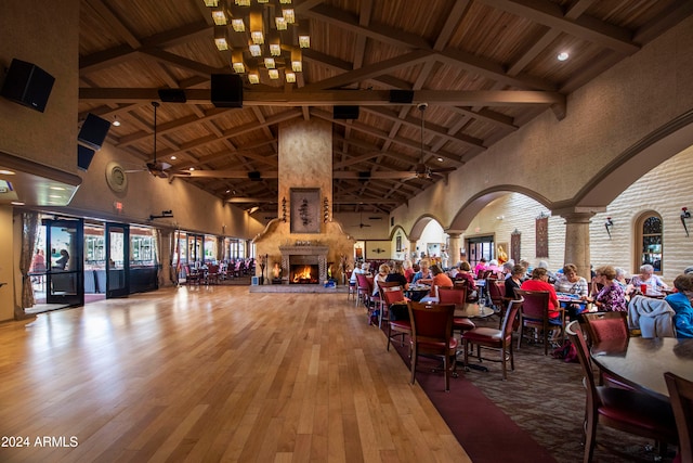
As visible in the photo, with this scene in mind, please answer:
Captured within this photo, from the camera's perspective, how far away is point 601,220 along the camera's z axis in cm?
848

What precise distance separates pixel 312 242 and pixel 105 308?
19.9ft

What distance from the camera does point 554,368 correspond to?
4.11 m

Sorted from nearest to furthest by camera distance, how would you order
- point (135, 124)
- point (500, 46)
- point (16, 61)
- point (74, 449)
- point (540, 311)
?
1. point (74, 449)
2. point (16, 61)
3. point (540, 311)
4. point (500, 46)
5. point (135, 124)

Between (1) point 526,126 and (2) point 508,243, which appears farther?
(2) point 508,243

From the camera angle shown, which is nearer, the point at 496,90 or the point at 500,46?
the point at 500,46

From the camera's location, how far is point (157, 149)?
1105 centimetres

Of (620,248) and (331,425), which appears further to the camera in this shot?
(620,248)

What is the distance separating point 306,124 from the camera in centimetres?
1205

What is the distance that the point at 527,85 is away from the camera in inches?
254

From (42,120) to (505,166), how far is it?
29.1 ft

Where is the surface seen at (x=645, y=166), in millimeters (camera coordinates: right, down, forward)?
(4576, -993, 5273)

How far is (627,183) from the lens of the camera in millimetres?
5746

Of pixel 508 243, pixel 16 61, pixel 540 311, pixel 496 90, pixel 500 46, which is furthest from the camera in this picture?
pixel 508 243

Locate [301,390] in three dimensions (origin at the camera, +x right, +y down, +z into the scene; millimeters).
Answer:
(-440, 1558, 3377)

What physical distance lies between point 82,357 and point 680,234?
10.3 m

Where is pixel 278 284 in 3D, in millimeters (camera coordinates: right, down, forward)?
(-2312, 1813, 11789)

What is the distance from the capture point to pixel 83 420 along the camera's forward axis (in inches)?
111

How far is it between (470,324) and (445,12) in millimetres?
4686

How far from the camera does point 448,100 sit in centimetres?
685

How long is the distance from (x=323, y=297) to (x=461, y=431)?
25.2ft

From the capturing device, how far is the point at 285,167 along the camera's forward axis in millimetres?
12016

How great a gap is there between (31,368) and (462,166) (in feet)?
37.0
